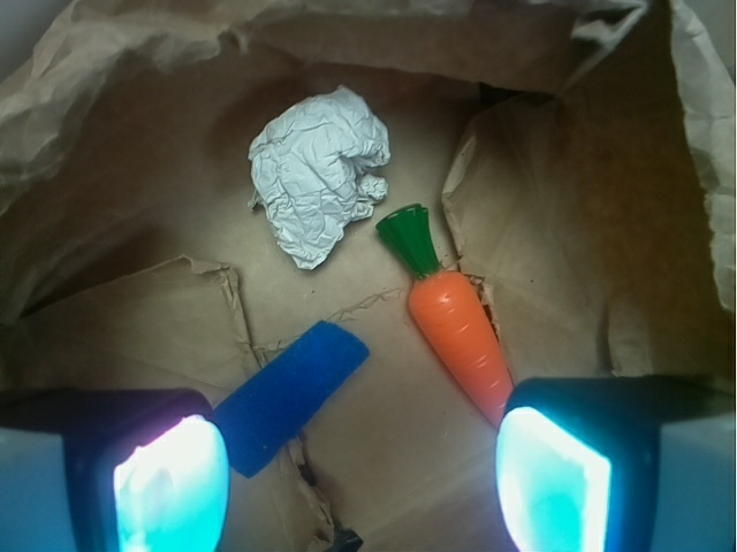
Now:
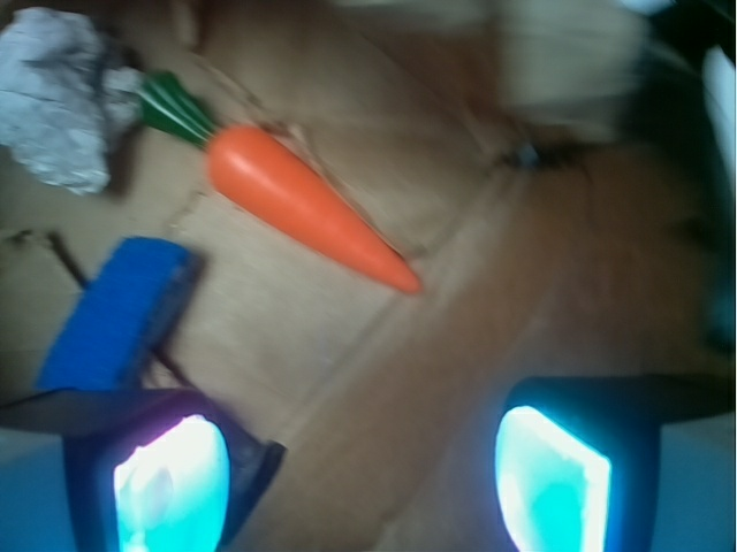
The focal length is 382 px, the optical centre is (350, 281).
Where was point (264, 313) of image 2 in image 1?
[392, 418]
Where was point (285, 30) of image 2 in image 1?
[504, 204]
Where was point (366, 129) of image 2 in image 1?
[530, 306]
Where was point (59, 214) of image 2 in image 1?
[247, 258]
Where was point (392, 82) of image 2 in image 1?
[561, 278]
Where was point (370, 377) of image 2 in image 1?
[453, 502]
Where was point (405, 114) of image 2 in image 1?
[561, 307]
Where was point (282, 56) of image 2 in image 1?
[493, 223]
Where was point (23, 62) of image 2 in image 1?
[339, 155]
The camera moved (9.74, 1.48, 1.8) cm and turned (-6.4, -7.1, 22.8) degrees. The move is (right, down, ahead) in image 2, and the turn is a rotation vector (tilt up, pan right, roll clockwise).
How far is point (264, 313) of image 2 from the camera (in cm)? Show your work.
Match in image 1: (392, 418)
Lens distortion: small
With the camera's turn undone = (392, 418) rotated by (6.4, 7.1, -22.8) degrees = (480, 340)
Disparity in x = 480 - 264 = 216 px
Pixels from centre = 480 - 350 = 130 px
Depth = (focal length * move right - pixels from centre * move ahead) / disparity = (382 * 9.74 - 130 * 1.8) / 216 = (3720.68 - 234) / 216 = 3486.68 / 216 = 16.1 cm
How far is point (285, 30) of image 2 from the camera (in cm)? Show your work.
Match in image 1: (504, 204)
Lens distortion: too large to triangulate
Depth by eye ≈ 14.8 cm
